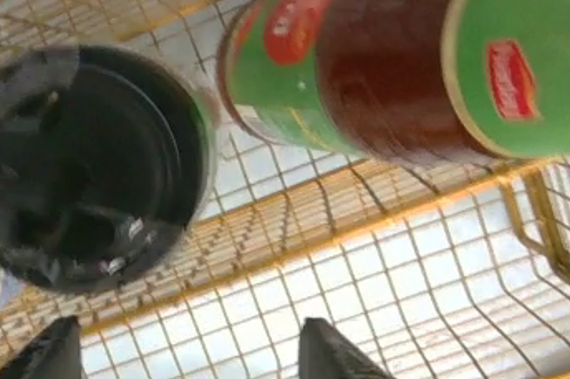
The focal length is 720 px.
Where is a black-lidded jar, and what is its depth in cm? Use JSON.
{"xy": [83, 151], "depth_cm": 16.7}
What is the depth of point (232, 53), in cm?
23.1
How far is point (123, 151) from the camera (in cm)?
16.8
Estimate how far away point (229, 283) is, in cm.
16.6
